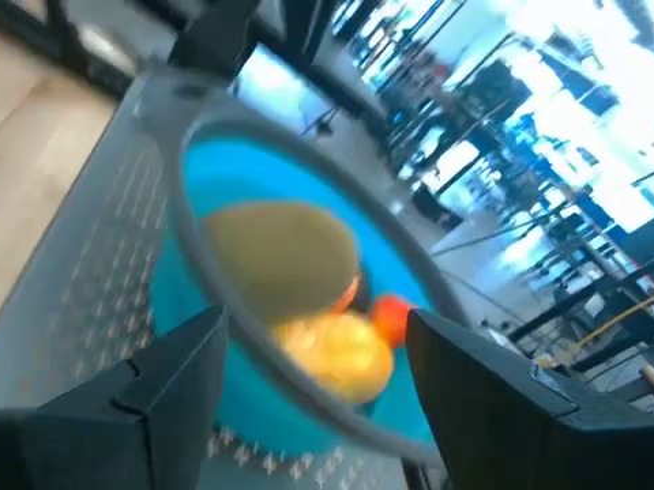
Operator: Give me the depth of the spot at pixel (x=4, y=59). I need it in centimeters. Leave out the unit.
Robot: 49.3
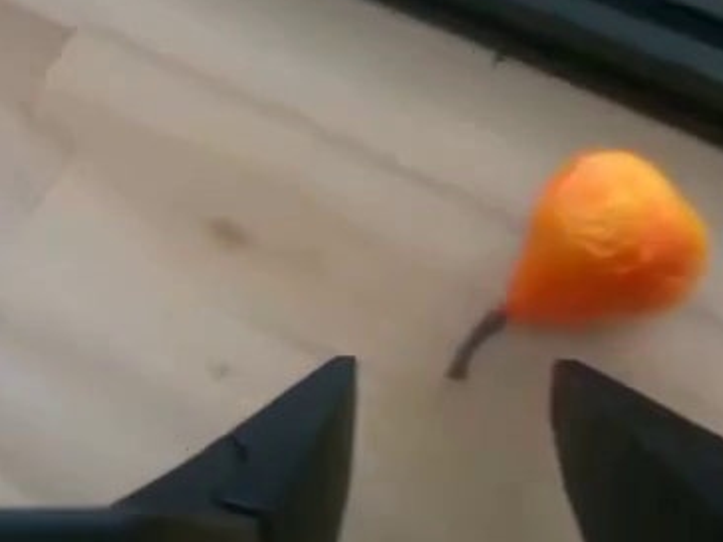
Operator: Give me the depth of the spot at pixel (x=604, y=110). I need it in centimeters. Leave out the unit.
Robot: 13.4
